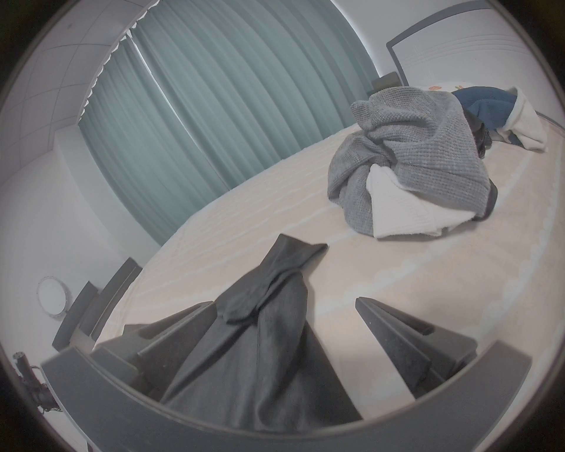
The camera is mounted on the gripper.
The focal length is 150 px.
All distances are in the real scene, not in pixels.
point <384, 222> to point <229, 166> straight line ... 1.42 m
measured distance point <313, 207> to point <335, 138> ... 0.67 m
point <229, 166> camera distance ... 1.31 m
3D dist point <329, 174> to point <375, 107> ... 0.12 m
